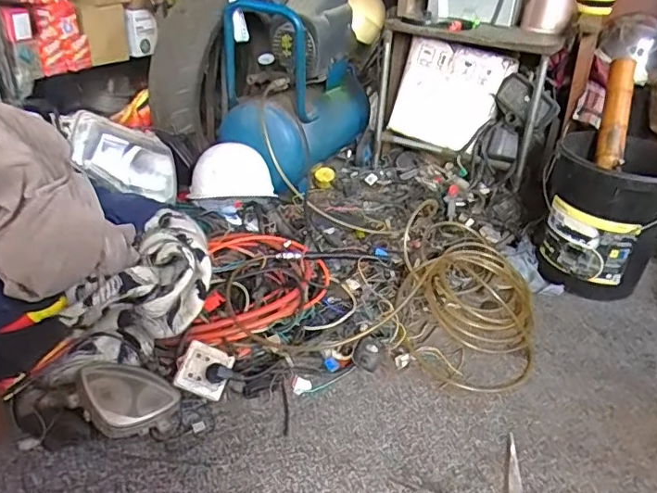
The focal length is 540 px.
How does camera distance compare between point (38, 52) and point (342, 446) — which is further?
point (38, 52)

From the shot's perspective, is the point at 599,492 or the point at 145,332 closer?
the point at 599,492

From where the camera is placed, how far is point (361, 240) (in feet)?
4.71

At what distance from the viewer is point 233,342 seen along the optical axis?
1029 mm

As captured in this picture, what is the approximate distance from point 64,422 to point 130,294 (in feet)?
0.75

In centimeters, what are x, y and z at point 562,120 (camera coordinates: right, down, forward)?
(73.2, -39.7, 165.2)

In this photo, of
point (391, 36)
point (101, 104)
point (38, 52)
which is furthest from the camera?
point (101, 104)

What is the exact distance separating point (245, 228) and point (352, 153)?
70.4 centimetres

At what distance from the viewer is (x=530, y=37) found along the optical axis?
1.86 meters

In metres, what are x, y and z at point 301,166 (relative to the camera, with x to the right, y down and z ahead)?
(-0.077, -0.233, 1.574)

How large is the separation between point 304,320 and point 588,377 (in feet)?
2.00

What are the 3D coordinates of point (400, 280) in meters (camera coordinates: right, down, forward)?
(0.173, 0.081, 1.279)

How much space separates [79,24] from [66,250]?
89.0 centimetres

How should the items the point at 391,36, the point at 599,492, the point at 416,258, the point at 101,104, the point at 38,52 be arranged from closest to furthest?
the point at 599,492 → the point at 416,258 → the point at 38,52 → the point at 391,36 → the point at 101,104

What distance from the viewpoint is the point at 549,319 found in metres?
1.27

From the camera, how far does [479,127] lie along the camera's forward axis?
5.882ft

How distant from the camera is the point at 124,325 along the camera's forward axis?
978mm

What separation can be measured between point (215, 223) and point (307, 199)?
11.85 inches

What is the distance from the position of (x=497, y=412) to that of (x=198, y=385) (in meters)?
0.55

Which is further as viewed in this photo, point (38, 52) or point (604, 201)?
point (38, 52)

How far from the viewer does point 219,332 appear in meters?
1.03

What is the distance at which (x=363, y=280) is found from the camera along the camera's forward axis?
4.130ft

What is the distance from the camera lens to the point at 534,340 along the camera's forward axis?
119.4 cm
